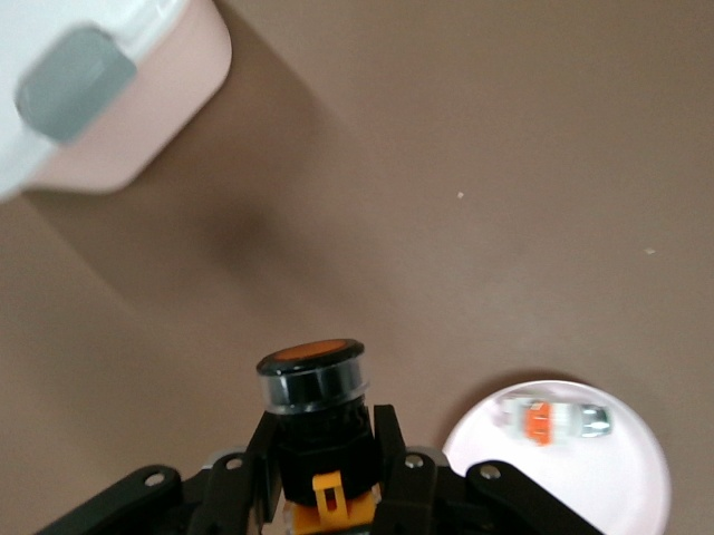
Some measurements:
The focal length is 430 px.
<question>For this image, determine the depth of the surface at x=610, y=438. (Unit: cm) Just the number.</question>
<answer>36.5</answer>
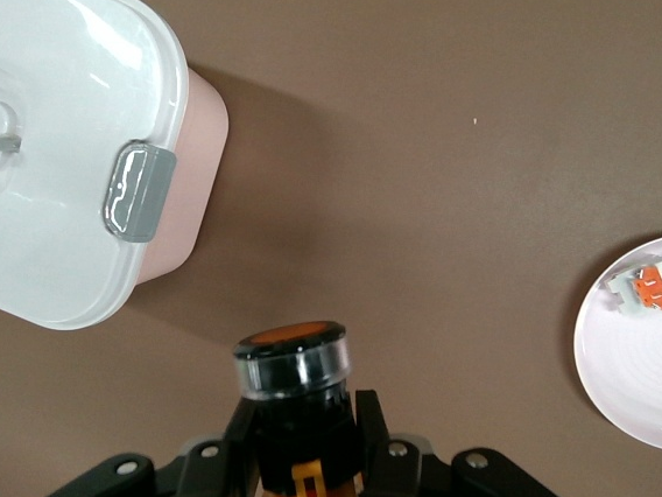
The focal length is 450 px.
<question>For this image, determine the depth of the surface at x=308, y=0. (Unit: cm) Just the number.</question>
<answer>41.7</answer>
